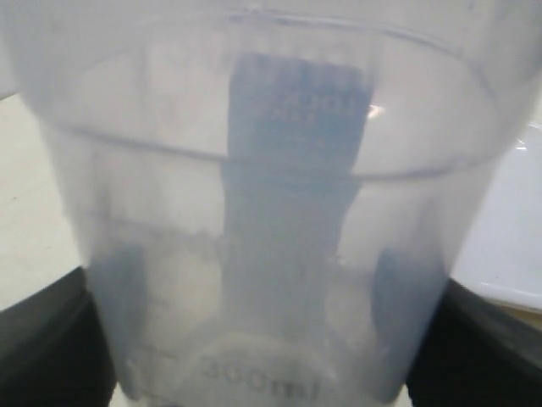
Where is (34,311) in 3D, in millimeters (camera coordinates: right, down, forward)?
(-44, 24, 78)

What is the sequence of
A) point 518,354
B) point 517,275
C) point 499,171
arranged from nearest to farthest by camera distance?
point 518,354 < point 517,275 < point 499,171

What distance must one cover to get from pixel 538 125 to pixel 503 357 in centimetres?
30.3

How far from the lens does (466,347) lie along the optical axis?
3.24 inches

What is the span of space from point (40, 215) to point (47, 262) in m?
0.048

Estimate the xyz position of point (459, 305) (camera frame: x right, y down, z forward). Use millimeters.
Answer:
(39, 25, 86)

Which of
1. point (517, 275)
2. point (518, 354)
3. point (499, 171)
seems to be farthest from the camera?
point (499, 171)

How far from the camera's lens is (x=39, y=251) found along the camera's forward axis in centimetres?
23.1

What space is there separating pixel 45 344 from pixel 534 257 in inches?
8.52

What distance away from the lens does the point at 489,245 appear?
216 mm

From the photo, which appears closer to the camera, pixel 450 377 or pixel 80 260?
pixel 450 377

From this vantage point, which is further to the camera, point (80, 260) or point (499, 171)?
point (499, 171)

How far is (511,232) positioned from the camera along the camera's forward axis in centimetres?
22.3

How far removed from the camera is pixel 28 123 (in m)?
0.375

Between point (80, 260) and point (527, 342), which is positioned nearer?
point (527, 342)

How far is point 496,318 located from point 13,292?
0.212 meters

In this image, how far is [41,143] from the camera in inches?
13.43

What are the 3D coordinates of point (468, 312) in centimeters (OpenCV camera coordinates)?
(4.0, 2.5, 8.4)

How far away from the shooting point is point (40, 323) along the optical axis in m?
0.075

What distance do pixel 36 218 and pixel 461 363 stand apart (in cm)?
25.0

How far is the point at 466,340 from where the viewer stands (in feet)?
0.269

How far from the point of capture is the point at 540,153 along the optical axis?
287mm

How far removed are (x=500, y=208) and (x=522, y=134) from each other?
0.101 metres
